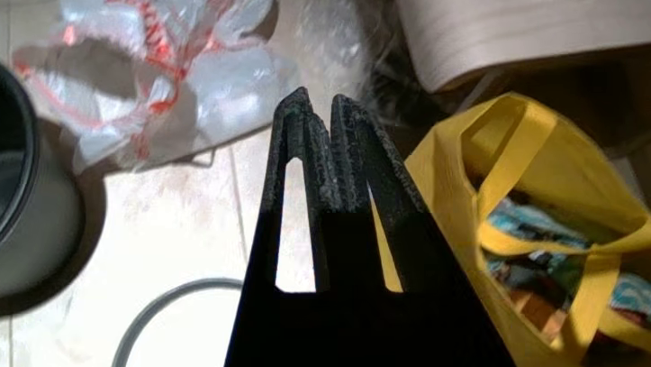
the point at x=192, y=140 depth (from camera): 75.8 centimetres.
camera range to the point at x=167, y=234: 76.4 centimetres.
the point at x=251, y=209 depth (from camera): 79.5 centimetres.
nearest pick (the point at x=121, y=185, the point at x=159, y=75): The point at x=159, y=75.
